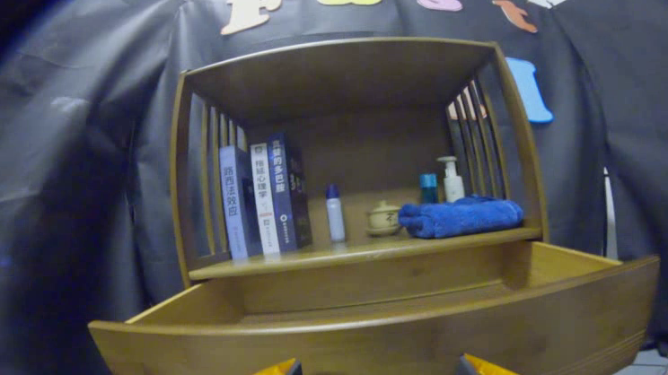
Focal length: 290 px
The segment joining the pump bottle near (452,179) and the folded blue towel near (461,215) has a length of 10.5 in.
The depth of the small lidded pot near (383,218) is 23.8 in.
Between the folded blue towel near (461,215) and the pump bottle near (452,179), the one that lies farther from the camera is the pump bottle.
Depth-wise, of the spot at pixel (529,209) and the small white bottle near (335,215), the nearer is the spot at pixel (529,209).
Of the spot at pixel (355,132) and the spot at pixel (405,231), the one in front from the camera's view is the spot at pixel (405,231).
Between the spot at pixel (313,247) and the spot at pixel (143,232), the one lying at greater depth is the spot at pixel (143,232).
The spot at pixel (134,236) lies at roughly 26.1 in from the camera.
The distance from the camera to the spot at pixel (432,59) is 19.5 in.
